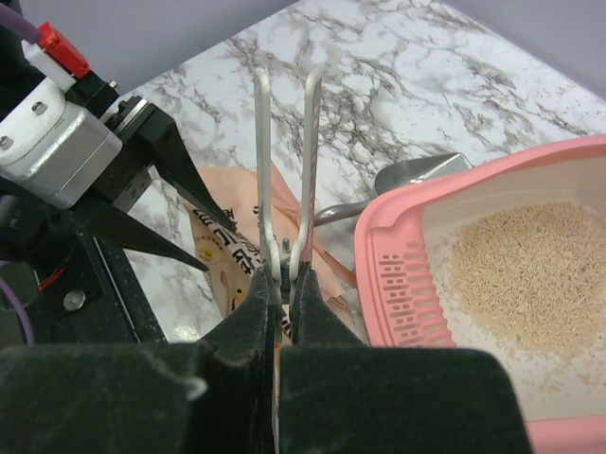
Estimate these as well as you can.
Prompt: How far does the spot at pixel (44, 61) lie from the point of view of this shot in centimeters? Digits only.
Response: 15.1

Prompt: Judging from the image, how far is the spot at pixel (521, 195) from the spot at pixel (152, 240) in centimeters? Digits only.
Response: 43.2

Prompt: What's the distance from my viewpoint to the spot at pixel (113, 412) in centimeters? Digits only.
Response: 3.0

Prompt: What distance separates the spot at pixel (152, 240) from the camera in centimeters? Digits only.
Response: 25.8

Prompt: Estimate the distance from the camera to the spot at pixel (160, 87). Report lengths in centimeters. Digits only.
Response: 68.0

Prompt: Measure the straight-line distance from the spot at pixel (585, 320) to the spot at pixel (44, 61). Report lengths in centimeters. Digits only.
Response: 52.3

